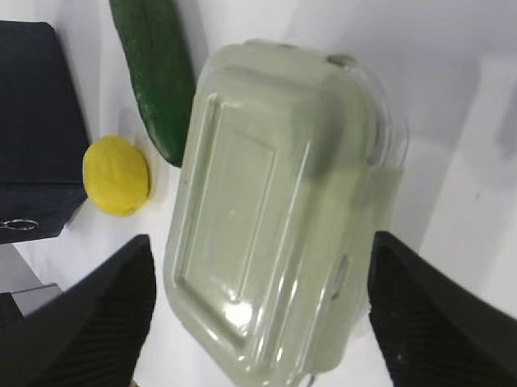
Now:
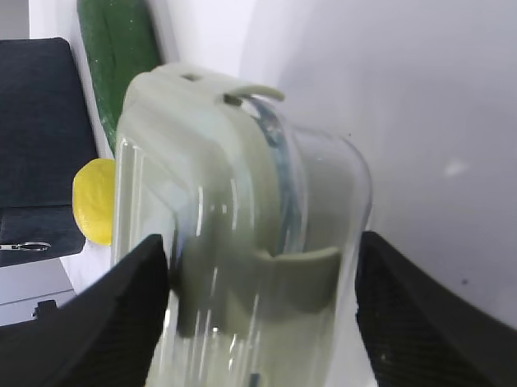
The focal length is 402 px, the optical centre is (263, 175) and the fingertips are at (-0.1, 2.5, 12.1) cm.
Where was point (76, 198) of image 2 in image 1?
[89, 171]
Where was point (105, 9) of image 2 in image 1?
out of view
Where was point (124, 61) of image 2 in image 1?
[161, 42]
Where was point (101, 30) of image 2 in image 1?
[139, 14]
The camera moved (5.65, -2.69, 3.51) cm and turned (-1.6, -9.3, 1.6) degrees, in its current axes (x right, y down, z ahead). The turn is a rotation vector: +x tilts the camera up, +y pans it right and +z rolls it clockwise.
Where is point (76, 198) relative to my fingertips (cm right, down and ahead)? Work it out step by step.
In image 1: (89, 171)
Lens distortion: small
Without the rotation = (89, 171) rotated by (1.6, 9.3, -1.6) degrees = (162, 164)
Shift in x = 162 - 76 = 86 px
Pixels from centre = 162 - 263 = -101 px
Depth = (focal length * move right - pixels from centre * move ahead) / shift = (402 * 5.65 - (-101) * 3.51) / 86 = (2271.3 - (-354.51)) / 86 = 2625.81 / 86 = 30.5 cm
Right of the camera ≈ -14.0 cm
Down from the camera ≈ 1.7 cm
From the fingertips = (right, down, depth) - fingertips = (-14.0, 1.7, 30.5) - (-0.1, 2.5, 12.1) = (-13.9, -0.8, 18.4) cm
Between the fingers? no
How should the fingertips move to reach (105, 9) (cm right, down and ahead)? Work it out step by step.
In image 1: out of view, so can't triangulate
Depth ≈ 25.2 cm
Right of the camera = (x - centre x) * depth / focal length = (105 - 263) * 25.2 / 402 = -9.9 cm
Down from the camera = (y - centre y) * depth / focal length = (9 - 175) * 25.2 / 402 = -10.4 cm
From the fingertips = (right, down, depth) - fingertips = (-9.9, -10.4, 25.2) - (-0.1, 2.5, 12.1) = (-9.8, -12.9, 13.1) cm
Between the fingers? no
